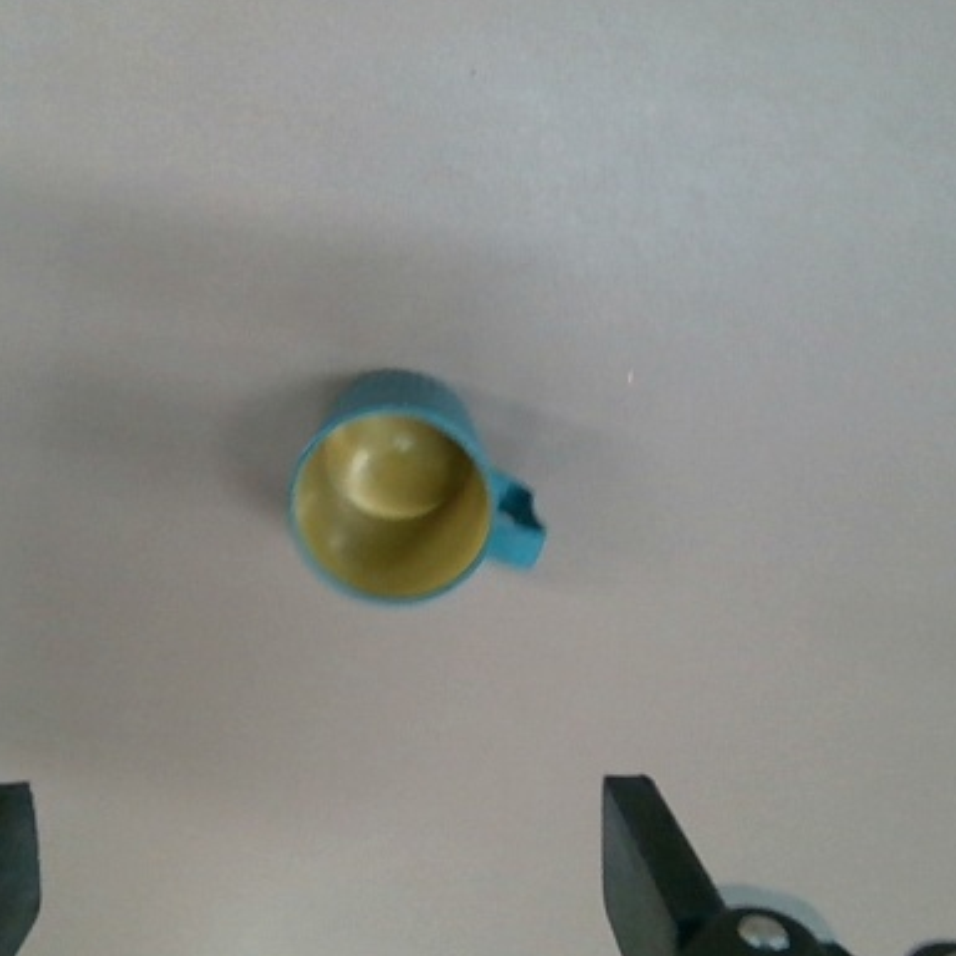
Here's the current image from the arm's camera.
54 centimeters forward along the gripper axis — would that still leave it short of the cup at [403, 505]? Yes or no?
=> No
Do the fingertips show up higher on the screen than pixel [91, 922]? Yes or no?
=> Yes
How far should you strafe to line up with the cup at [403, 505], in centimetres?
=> Right: 2.3 centimeters
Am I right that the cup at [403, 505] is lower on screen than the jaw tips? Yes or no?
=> No
